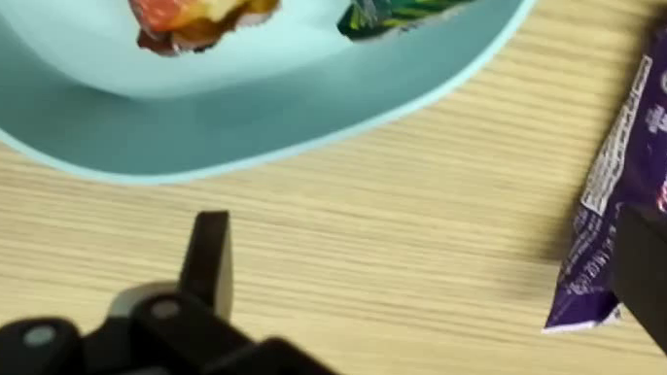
how much farther is pixel <324, 211> compared to pixel <216, 357> ~194mm
Need the closer of pixel <512, 338> and pixel <439, 181> to the camera. Pixel <439, 181>
How far back from the lens is pixel <278, 348>? ~95mm
How far is pixel <193, 213> from where the picture was taken? ~282mm
Please give distance of pixel <512, 338> from pixel <216, 357>. ~288mm
distance from camera to pixel <92, 40>? ~228mm
Could you tell me how far apart pixel <439, 181> and pixel <193, 213> really are? ~100mm
